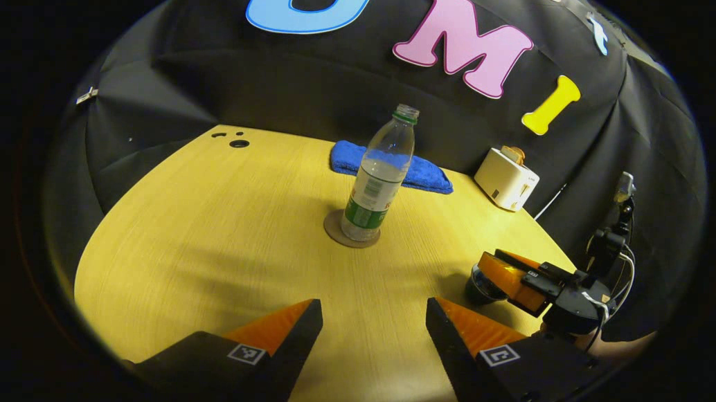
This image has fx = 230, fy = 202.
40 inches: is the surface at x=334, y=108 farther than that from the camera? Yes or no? No.
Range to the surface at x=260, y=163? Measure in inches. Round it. 18 inches.
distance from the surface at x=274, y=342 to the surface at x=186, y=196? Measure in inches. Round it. 15 inches.
